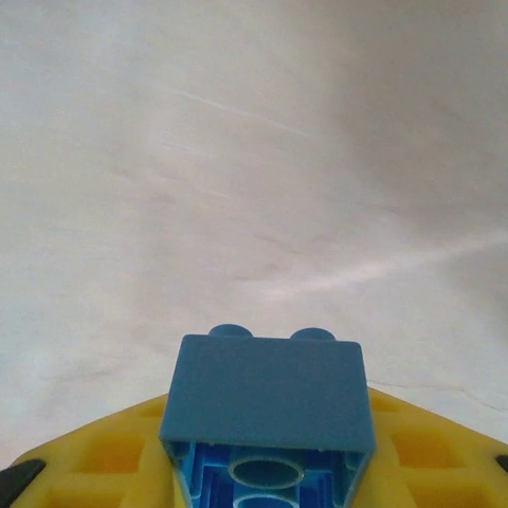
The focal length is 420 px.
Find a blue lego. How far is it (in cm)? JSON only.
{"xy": [268, 422], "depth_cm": 5.9}
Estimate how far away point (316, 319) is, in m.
0.174
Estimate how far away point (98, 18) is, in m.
0.138
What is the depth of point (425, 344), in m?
0.163
